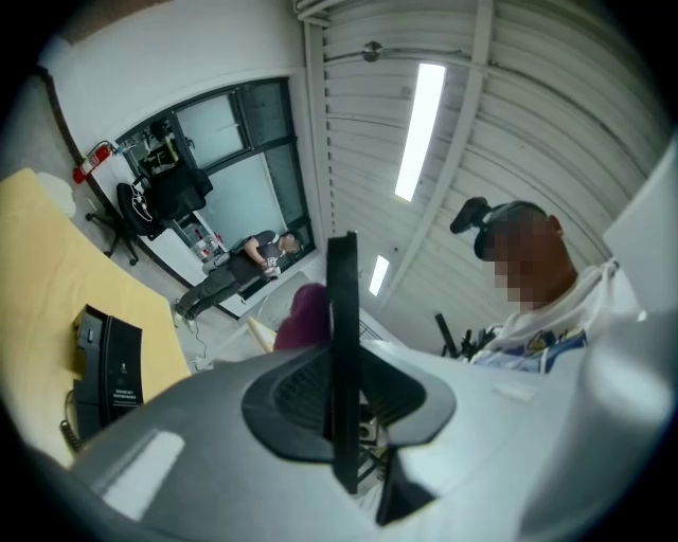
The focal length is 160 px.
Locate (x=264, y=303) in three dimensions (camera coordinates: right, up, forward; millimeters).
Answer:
(-1571, -805, 3087)

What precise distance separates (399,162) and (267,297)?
3281mm

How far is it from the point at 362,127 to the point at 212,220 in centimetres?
232.5

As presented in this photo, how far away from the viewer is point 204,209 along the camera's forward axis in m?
1.702

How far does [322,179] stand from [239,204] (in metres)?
1.356

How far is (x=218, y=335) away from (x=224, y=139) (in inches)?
100.22

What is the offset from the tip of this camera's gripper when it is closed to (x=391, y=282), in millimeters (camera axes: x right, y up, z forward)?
(922, -264, 2696)

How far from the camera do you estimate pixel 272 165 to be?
6.968 ft

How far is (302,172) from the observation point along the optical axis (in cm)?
246.1

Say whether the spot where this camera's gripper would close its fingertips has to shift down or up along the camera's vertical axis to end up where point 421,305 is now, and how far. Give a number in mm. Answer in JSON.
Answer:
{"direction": "down", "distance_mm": 682}

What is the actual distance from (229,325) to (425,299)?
3389mm

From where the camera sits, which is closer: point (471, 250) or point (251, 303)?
point (471, 250)

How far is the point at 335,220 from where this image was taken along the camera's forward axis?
10.326 feet

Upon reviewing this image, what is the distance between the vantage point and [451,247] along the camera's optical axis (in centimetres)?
163.9

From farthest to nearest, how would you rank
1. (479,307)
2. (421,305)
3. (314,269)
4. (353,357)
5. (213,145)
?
1. (314,269)
2. (421,305)
3. (479,307)
4. (213,145)
5. (353,357)

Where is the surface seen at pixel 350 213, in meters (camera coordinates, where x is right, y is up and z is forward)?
(0.173, 0.886, 2.670)

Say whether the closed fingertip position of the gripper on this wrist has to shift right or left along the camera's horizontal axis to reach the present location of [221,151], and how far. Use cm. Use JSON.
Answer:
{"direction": "left", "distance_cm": 145.4}

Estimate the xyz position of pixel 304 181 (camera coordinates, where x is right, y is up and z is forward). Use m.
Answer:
(-0.623, 1.464, 2.590)

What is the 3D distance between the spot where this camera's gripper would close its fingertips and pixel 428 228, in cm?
179.8

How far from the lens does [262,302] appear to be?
3.116 meters

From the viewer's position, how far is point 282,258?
333.1 cm

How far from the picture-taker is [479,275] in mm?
1539

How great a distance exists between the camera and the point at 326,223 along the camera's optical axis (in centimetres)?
320.2

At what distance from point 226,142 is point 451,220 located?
276.9cm

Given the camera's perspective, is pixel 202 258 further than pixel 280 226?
No

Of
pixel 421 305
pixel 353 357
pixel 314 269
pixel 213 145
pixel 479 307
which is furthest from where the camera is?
pixel 314 269

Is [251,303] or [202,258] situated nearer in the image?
[202,258]
